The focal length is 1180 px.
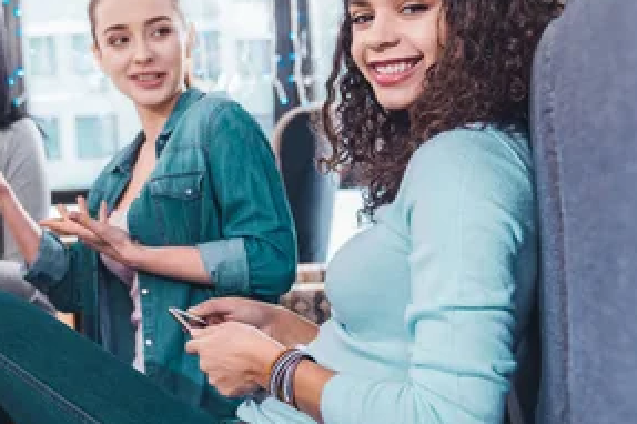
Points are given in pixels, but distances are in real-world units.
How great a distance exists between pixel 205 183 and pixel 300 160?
170cm

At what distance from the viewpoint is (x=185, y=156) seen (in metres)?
1.93

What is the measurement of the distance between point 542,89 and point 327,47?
491cm

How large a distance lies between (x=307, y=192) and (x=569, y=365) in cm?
287

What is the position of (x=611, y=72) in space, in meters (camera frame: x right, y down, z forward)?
(0.18, -0.09, 0.73)

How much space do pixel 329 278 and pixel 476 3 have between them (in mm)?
325

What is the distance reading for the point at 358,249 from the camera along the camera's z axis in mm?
1195

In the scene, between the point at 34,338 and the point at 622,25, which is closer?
the point at 622,25

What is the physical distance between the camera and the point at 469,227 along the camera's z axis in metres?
1.01

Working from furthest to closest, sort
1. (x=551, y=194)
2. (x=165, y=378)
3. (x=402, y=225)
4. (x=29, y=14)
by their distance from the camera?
(x=29, y=14) → (x=165, y=378) → (x=402, y=225) → (x=551, y=194)

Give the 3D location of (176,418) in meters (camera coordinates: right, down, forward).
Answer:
(-0.15, 0.22, 1.27)

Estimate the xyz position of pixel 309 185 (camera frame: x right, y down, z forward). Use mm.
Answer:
(-28, -82, 3644)

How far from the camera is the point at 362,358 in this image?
1.21 m

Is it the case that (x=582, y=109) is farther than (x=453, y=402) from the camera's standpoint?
No

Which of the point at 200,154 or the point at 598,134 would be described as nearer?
the point at 598,134

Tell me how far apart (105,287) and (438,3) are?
984 mm

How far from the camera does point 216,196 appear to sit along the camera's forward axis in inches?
76.9

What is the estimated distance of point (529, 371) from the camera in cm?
113

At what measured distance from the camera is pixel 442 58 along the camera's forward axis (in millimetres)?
1225

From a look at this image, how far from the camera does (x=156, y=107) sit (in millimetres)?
2079

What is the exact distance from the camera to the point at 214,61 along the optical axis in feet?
19.0

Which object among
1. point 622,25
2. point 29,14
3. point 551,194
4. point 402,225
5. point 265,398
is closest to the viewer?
point 622,25

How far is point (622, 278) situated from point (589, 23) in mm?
170
